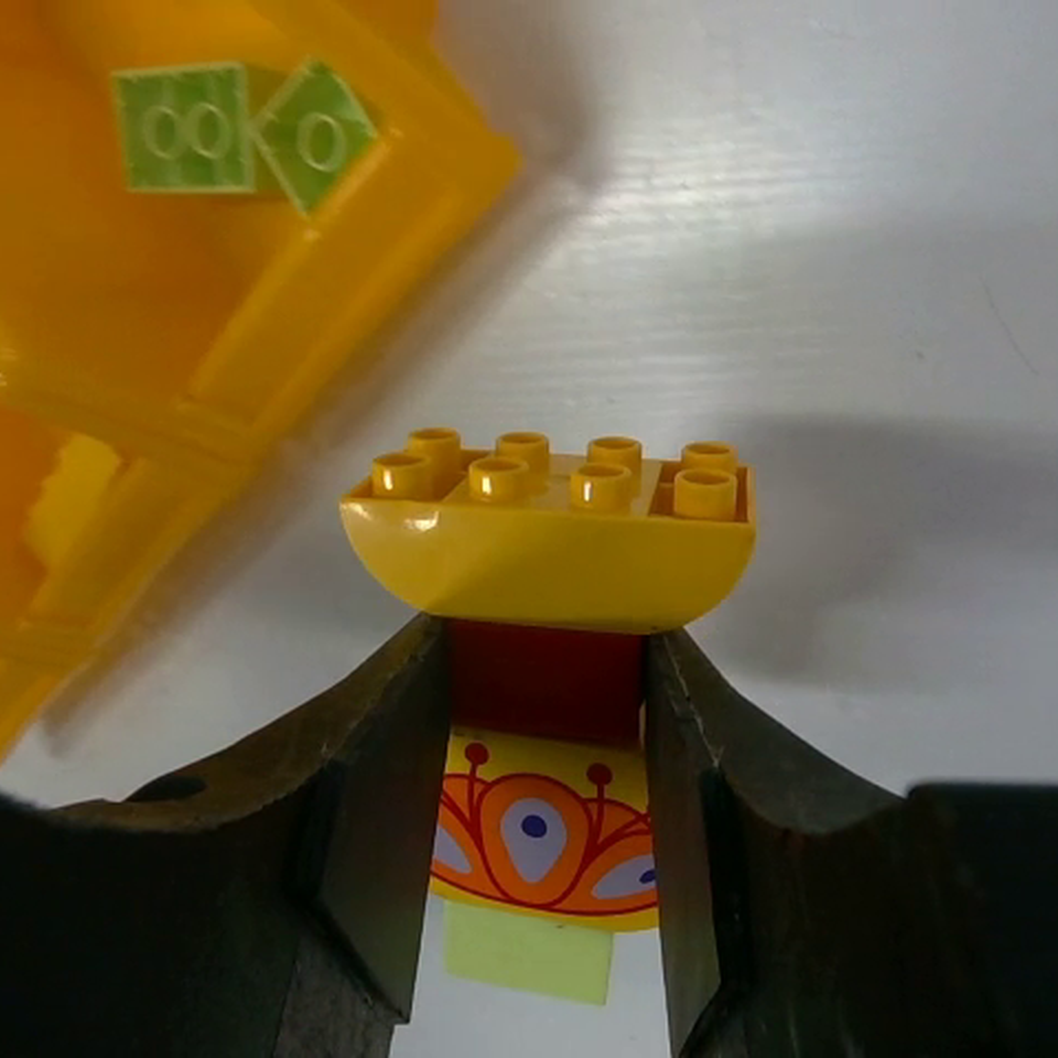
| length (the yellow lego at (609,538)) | 2.4 inches. |
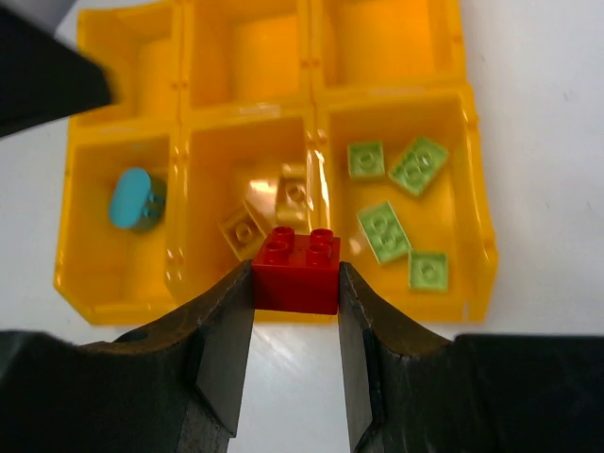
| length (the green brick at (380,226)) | 1.9 inches. |
